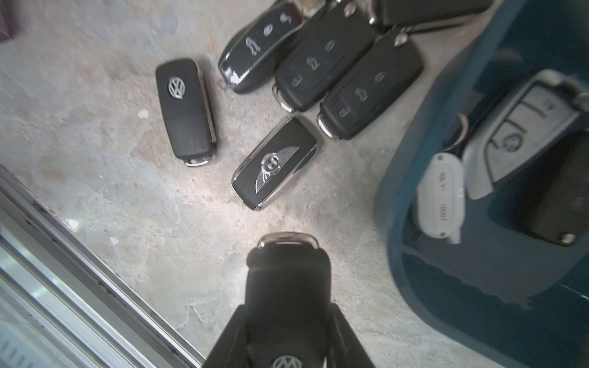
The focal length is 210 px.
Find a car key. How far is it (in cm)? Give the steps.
Pixel: (185, 104)
Edge pixels: (163, 117), (210, 108)
Size in the image = sqrt((210 - 163)**2 + (117 - 108)**2) = 48 px
True size ~ 3.6 cm
Distance from the camera = focal length * true size / size in the image = 210 * 3.6 / 48 = 15.8 cm
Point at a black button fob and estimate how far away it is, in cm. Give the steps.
Pixel: (387, 69)
Edge pixels: (351, 69), (388, 106)
Size in the image = sqrt((388 - 351)**2 + (106 - 69)**2) = 52 px
True size ~ 3.3 cm
Distance from the camera = focal length * true size / size in the image = 210 * 3.3 / 52 = 13.3 cm
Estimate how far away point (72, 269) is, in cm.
20.2
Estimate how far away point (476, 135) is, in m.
0.132
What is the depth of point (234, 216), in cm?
17.6
